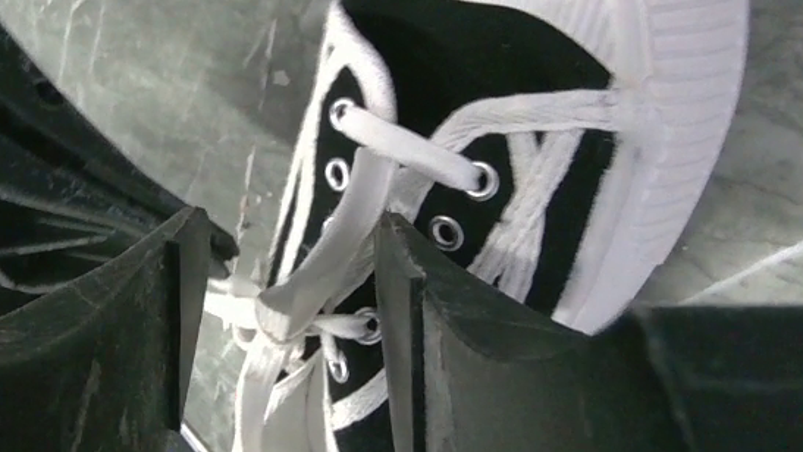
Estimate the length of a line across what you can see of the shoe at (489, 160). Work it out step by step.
True size ≈ 9.0 cm
Opposite edges: (312, 94), (680, 233)
Apparent size = √((680 - 312)² + (233 - 94)²) = 393 px
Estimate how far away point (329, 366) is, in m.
0.159
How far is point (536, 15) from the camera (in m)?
0.126
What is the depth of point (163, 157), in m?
0.332
